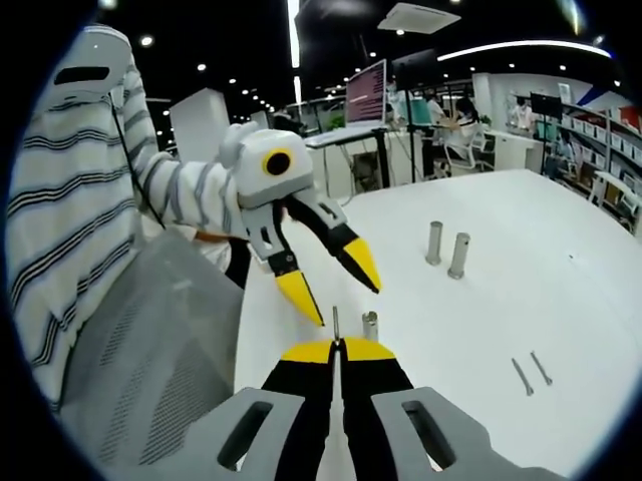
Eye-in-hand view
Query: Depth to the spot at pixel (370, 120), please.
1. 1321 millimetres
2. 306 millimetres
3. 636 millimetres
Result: 3
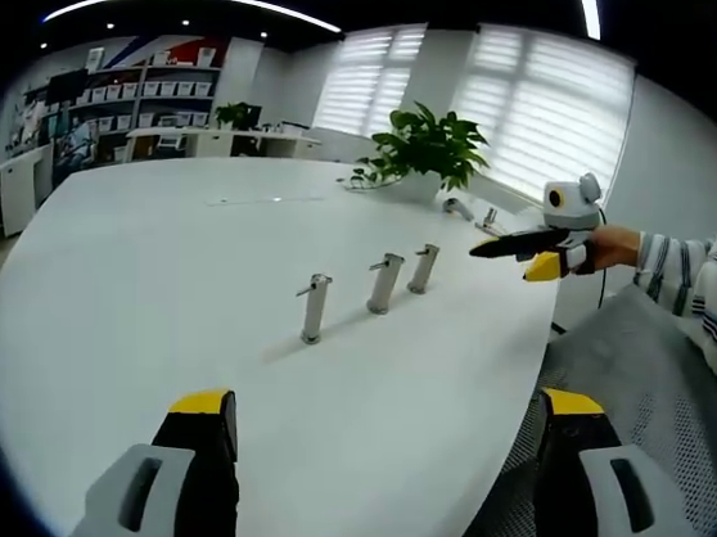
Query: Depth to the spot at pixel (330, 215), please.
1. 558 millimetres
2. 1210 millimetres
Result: 1
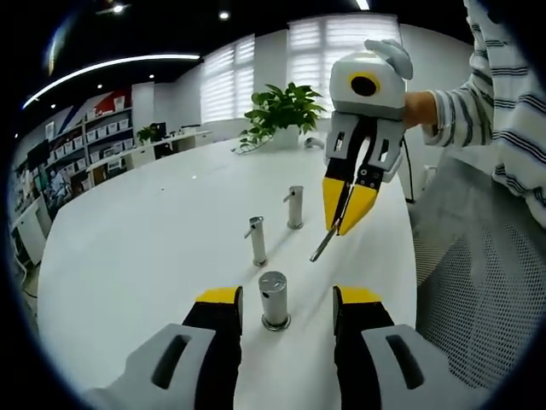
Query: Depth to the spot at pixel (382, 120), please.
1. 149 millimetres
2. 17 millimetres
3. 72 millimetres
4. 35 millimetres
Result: 1
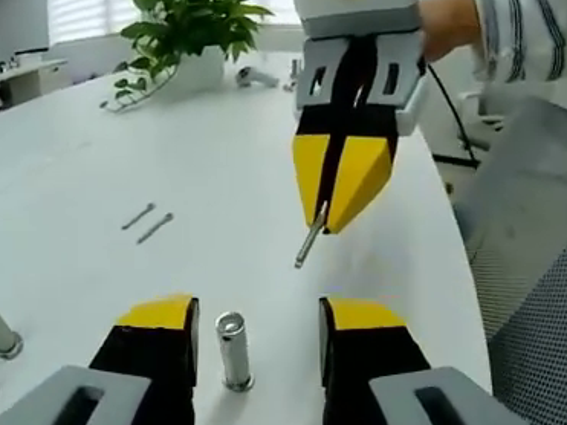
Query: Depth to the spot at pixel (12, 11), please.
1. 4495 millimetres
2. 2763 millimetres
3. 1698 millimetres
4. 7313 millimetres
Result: 2
